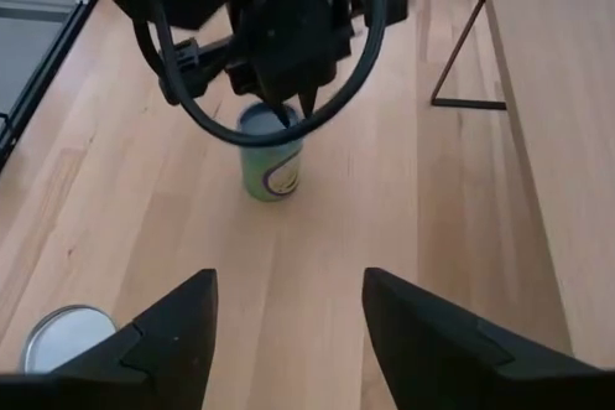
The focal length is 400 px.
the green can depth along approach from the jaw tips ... 26.6 centimetres
